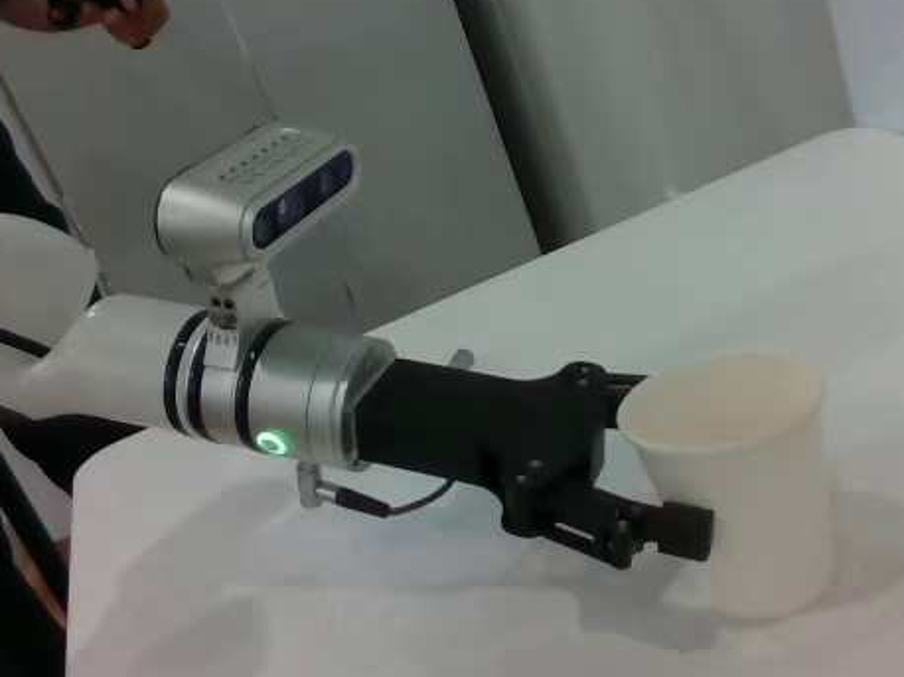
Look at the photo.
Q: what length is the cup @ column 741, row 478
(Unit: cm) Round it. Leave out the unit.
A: 10
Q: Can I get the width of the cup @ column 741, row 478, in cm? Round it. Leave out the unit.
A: 6
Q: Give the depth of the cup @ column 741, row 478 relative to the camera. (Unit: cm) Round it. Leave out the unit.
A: 41
